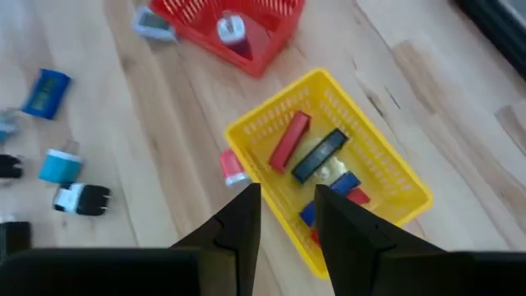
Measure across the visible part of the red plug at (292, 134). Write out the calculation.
Actual span: about 6.2 cm
Edge pixels: (274, 168), (305, 113)
Span in pixels = sqrt((305 - 274)^2 + (168 - 113)^2) = 63 px
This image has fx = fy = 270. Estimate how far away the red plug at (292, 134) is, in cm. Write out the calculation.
Depth = focal length * actual span / span in pixels = 270 * 6.2 / 63 = 26.6 cm
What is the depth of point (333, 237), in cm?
8.4
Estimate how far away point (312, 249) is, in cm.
23.6
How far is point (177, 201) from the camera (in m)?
0.30
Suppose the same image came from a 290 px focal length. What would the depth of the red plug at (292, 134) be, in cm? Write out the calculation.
Depth = focal length * actual span / span in pixels = 290 * 6.2 / 63 = 28.5 cm
